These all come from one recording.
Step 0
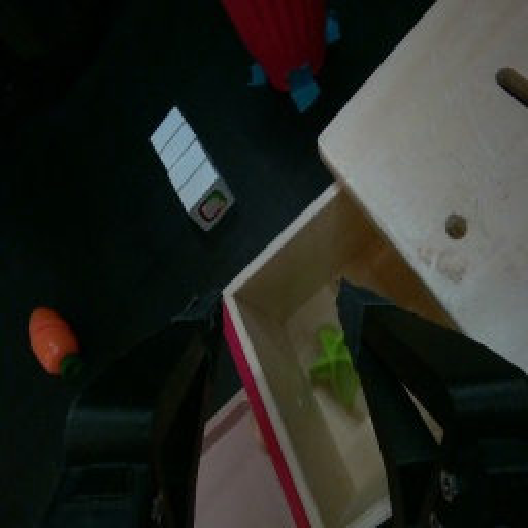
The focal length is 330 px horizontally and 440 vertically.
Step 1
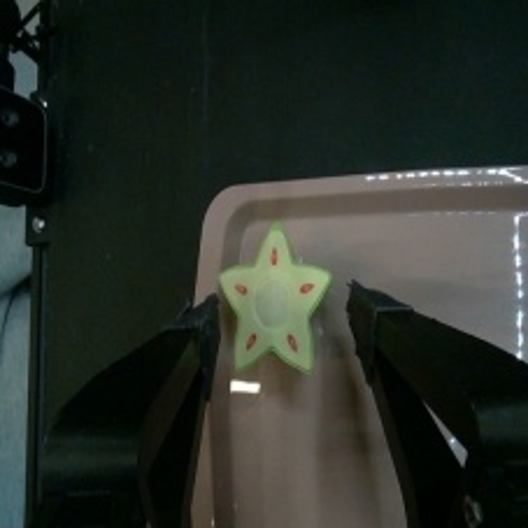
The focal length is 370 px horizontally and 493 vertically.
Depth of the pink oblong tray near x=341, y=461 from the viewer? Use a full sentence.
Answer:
In this image, the depth of the pink oblong tray near x=341, y=461 is roughly 0.165 meters.
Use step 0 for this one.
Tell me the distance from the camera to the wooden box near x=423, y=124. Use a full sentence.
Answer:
The range from the camera to the wooden box near x=423, y=124 is 0.151 meters.
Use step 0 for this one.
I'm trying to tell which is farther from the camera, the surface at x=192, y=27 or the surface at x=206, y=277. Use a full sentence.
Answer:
For the surface at x=192, y=27 versus the surface at x=206, y=277, the deeper object is the surface at x=192, y=27.
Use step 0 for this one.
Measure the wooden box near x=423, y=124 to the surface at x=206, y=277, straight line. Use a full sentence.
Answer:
The distance from the wooden box near x=423, y=124 to the surface at x=206, y=277 is 0.206 meters.
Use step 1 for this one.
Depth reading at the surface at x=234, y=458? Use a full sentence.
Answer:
The surface at x=234, y=458 appears at a camera distance of 0.179 meters.
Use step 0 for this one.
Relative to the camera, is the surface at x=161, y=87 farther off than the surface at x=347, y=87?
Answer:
Yes.
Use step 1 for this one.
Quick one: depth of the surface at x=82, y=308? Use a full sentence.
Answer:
The picture puts the surface at x=82, y=308 at a depth of 0.214 meters.
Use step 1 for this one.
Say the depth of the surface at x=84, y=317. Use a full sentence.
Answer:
The z-distance from the camera to the surface at x=84, y=317 is 0.213 meters.
